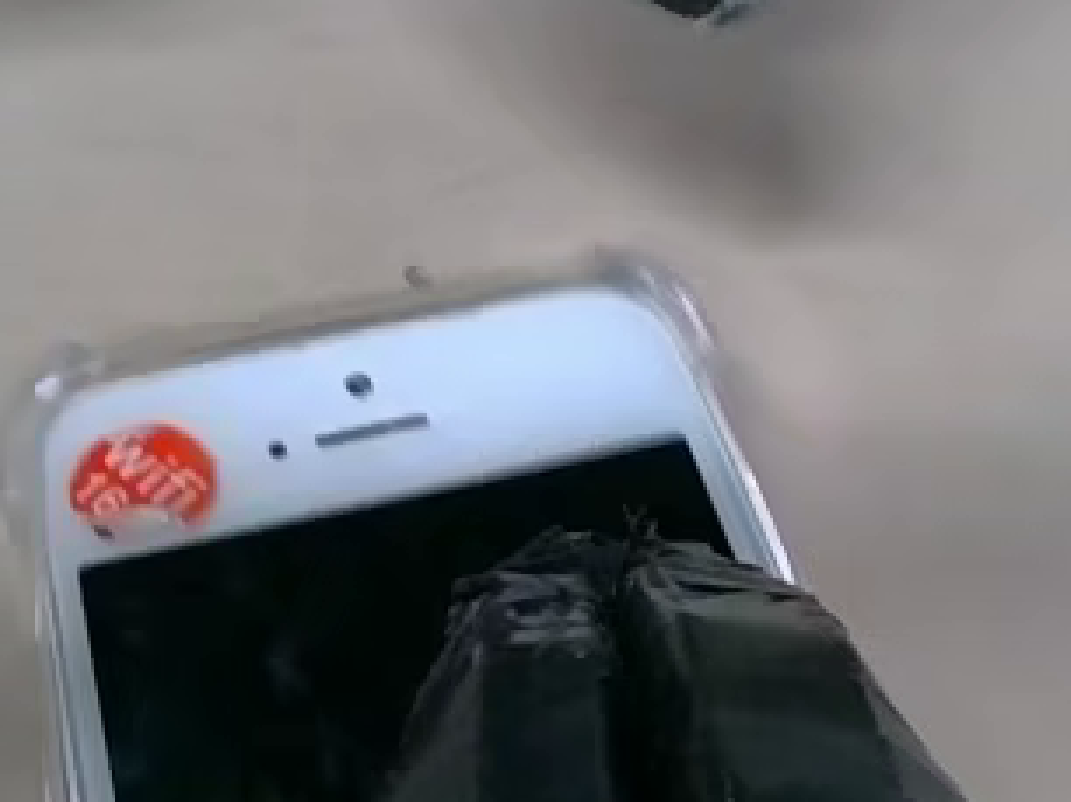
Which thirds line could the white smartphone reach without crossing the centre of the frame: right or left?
left
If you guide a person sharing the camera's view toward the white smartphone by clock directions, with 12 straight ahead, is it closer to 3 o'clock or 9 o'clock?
9 o'clock
